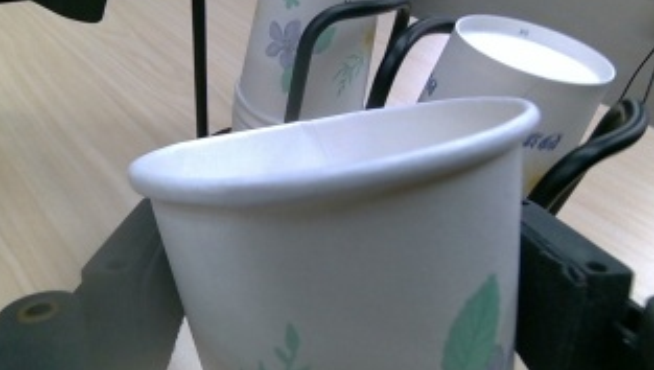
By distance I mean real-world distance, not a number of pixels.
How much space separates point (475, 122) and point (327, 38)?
0.420ft

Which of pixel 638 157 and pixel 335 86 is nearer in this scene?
pixel 335 86

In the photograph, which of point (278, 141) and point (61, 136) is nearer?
point (278, 141)

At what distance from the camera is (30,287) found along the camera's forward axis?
0.199m

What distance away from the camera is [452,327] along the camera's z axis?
0.062 m

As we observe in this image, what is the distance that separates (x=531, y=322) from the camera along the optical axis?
80mm

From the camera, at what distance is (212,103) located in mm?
347

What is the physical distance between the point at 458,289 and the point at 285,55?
16.6cm

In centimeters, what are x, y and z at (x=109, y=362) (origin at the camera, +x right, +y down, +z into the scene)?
(-3.3, 2.7, 6.6)

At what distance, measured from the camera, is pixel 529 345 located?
81 millimetres

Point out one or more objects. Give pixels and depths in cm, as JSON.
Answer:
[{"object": "single paper cup", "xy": [341, 285], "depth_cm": 5.6}]

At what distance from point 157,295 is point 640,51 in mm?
1560

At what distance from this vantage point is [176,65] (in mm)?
380

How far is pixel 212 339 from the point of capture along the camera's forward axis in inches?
2.59

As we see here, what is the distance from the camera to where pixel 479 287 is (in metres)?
0.063

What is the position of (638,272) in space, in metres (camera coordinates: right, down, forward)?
(0.190, 0.054, 0.292)

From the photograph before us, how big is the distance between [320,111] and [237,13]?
326 millimetres

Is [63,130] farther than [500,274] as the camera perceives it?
Yes
